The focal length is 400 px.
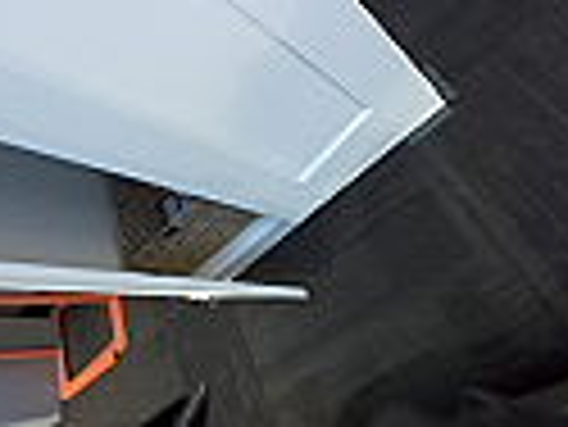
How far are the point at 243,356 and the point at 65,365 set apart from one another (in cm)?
94.3

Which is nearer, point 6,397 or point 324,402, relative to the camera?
point 324,402

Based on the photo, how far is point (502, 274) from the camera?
28.31 inches

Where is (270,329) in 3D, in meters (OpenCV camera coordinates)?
(-0.035, 0.295, 1.006)

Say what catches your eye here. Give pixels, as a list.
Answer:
- white panelled door (184, 102)

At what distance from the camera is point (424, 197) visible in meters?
0.83

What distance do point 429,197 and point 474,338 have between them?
11.06 inches

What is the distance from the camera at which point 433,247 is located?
800 mm

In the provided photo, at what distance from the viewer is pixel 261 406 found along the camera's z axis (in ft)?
3.20

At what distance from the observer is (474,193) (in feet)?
2.53

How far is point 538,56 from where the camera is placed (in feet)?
2.44

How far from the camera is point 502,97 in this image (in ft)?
2.53

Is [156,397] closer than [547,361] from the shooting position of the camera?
No

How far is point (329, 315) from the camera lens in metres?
0.91

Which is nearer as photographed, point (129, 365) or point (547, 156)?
point (547, 156)

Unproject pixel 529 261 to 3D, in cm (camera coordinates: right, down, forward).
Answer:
(42.5, 8.3, 69.8)

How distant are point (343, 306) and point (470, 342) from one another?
26.7 cm
